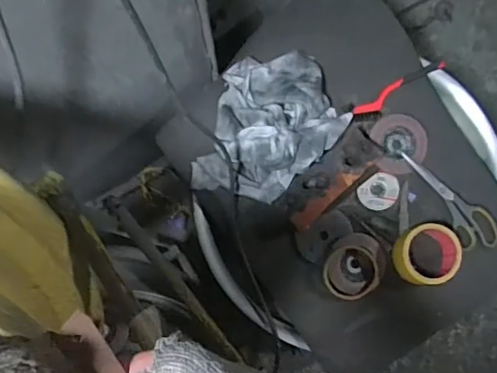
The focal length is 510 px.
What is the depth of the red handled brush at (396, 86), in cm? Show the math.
Edge pixels: (353, 118), (443, 61)
True span across the line of sight ≈ 16.7 cm
Span in pixels = √((443 − 353)² + (118 − 61)²) = 107 px
Depth = focal length × true span ÷ span in pixels = 510 × 16.7 ÷ 107 = 79.6 cm
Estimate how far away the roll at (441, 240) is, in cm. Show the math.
Edge pixels: (391, 254), (462, 254)
True span across the line of sight ≈ 10.6 cm
Span in pixels = 462 − 391 = 71 px
Depth = focal length × true span ÷ span in pixels = 510 × 10.6 ÷ 71 = 76.1 cm
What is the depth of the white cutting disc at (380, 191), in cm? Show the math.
Edge pixels: (355, 191), (399, 191)
True span across the line of sight ≈ 6.9 cm
Span in pixels = 399 − 355 = 44 px
Depth = focal length × true span ÷ span in pixels = 510 × 6.9 ÷ 44 = 80.0 cm
